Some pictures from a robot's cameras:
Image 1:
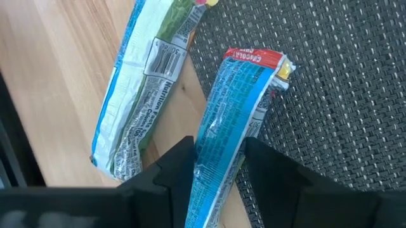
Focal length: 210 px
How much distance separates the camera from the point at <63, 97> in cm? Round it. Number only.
14

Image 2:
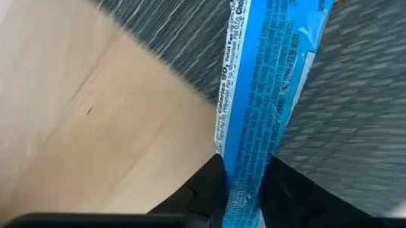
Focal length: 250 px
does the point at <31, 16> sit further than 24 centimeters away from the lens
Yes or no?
no

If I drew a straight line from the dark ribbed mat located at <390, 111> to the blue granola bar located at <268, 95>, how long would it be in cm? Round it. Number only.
7

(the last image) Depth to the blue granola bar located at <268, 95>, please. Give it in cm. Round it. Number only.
8

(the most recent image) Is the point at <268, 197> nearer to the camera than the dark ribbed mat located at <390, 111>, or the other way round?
point at <268, 197>

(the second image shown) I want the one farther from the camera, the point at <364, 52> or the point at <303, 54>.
point at <364, 52>

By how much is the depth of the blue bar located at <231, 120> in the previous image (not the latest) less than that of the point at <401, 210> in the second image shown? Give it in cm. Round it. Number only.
3

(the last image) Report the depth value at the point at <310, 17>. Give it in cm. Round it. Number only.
8

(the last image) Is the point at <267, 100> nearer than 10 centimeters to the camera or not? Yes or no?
yes

